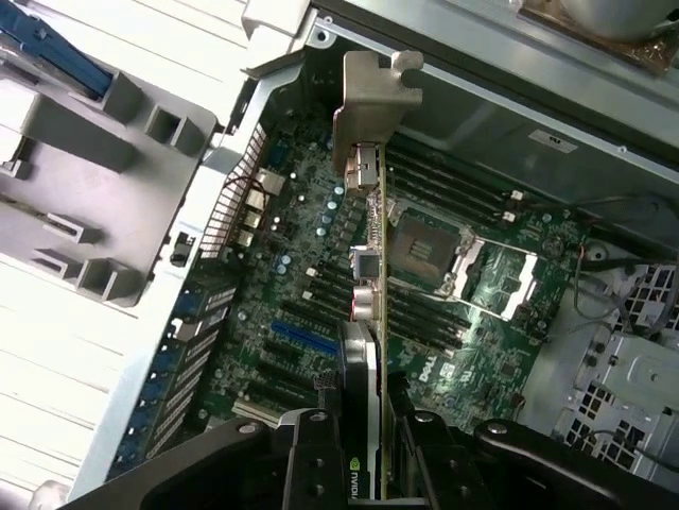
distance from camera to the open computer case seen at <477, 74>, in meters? 0.240 m
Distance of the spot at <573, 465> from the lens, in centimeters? 9.0 cm
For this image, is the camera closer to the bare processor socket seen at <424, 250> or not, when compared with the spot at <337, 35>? no
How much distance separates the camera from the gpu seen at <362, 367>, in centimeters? 13.9 cm
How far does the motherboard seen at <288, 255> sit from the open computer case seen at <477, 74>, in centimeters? 21.8 cm
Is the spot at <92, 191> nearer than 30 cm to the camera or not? no
